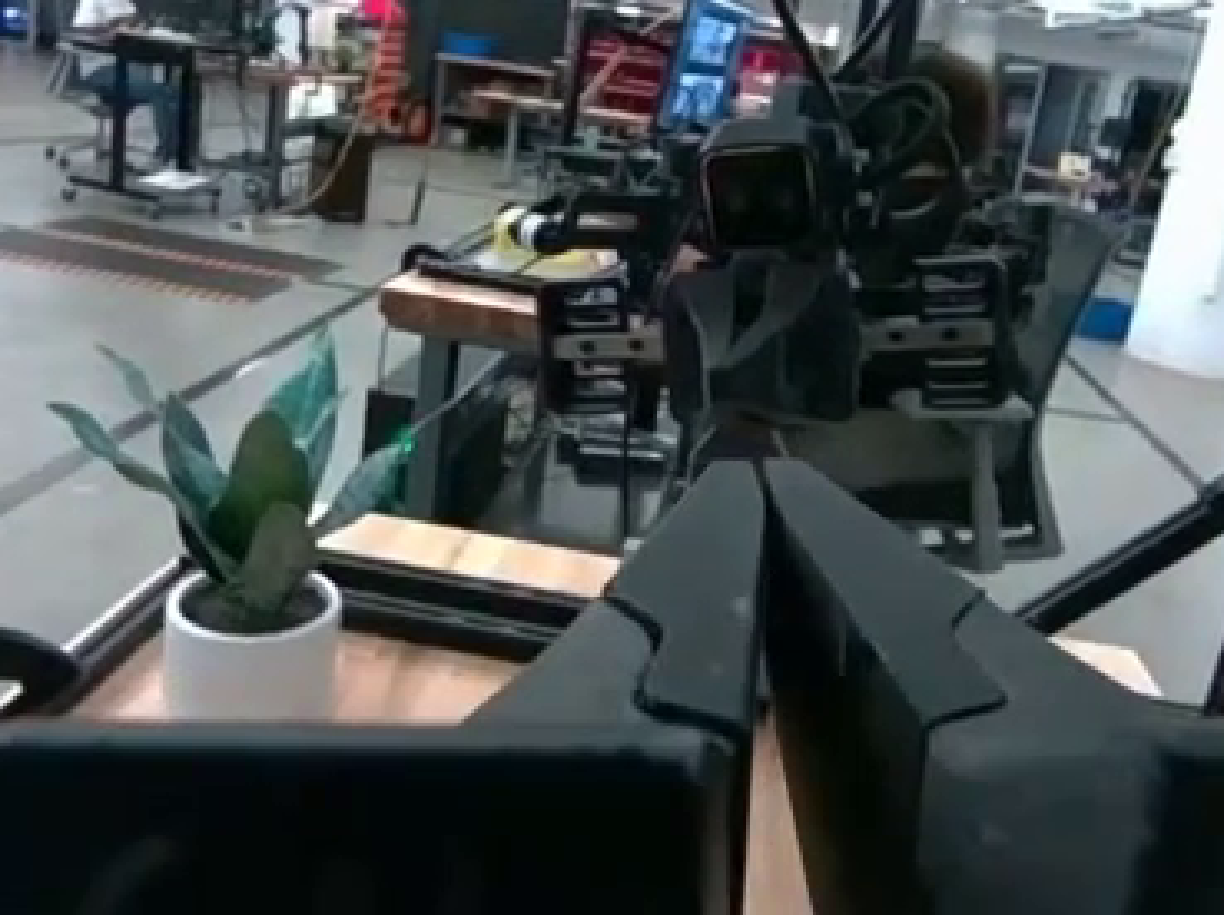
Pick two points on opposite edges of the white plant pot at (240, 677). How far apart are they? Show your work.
Real span ~ 9.3 cm
Edge pixels: (164, 648), (336, 648)
Apparent span = 336 - 164 = 172 px
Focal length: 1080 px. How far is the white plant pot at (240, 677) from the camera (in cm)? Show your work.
Distance = focal length * real span / apparent span = 1080 * 9.3 / 172 = 58.4 cm
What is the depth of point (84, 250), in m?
4.944
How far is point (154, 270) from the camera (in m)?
4.812
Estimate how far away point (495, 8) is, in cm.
517.7
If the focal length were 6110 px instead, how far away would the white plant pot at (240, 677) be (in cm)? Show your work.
Distance = focal length * real span / apparent span = 6110 * 9.3 / 172 = 330.4 cm
